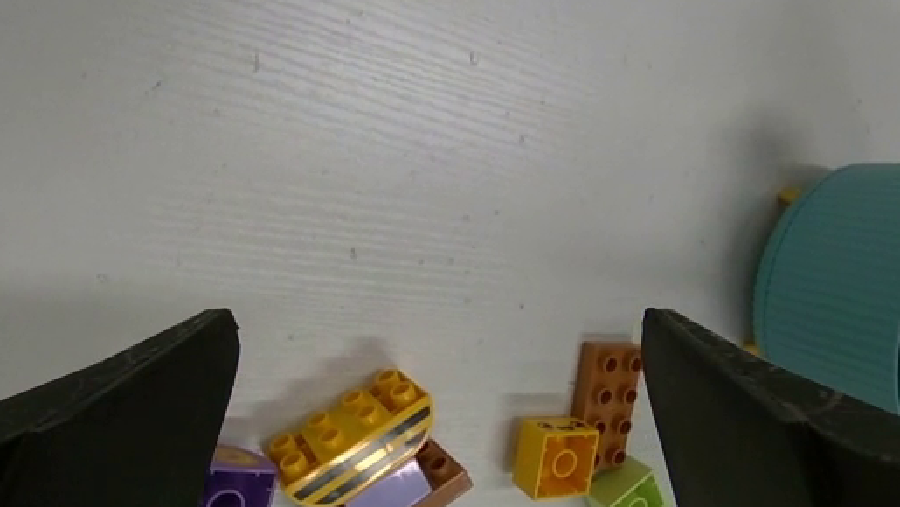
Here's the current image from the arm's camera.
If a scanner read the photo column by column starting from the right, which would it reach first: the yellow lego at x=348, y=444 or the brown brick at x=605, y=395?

the brown brick

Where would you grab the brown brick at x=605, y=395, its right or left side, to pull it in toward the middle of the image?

left

